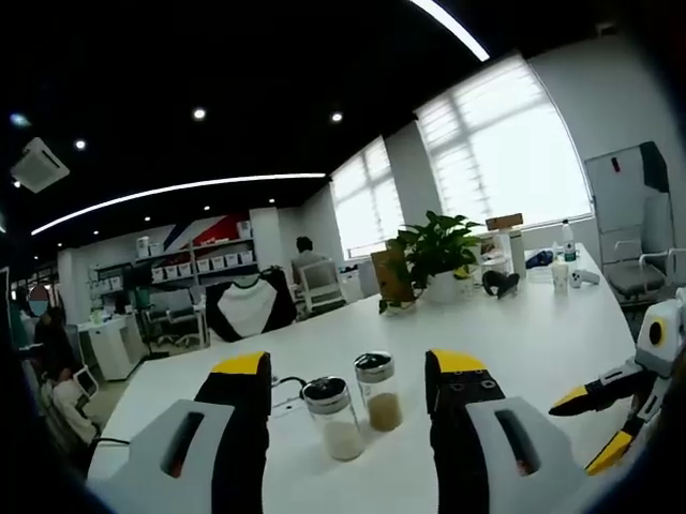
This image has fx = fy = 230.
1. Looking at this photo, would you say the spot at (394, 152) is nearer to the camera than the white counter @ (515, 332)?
No.
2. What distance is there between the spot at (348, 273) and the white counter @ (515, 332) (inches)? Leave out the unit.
116.0
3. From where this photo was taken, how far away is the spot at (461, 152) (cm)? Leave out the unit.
212.0
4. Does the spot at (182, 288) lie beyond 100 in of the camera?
Yes.
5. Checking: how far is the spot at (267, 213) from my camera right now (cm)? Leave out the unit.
501.6
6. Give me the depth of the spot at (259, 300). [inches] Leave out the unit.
40.1
